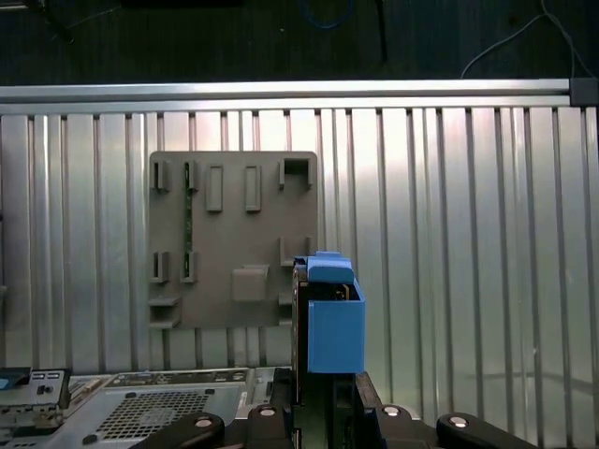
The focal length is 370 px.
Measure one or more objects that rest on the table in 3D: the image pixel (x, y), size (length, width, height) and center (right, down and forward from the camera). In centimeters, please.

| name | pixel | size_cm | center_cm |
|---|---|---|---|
| gray plastic fixture board | [226, 229] | [21.3, 20.0, 14.4] | [-7.7, 1.7, 39.0] |

